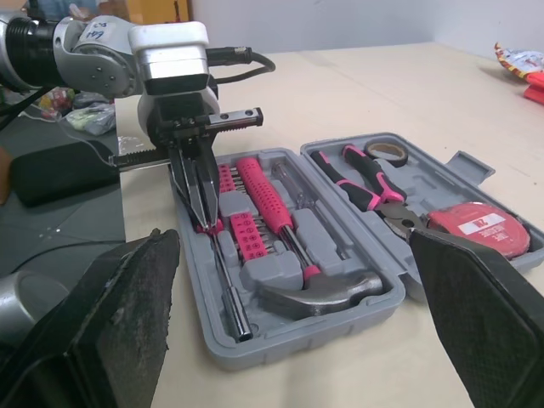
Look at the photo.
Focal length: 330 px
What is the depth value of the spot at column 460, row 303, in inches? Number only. 2.9
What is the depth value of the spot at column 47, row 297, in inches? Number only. 14.3
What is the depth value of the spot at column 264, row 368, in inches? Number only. 6.9
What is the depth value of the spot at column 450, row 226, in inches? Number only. 9.6
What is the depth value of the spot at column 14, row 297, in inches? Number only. 12.9
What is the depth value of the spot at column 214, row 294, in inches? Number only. 8.0
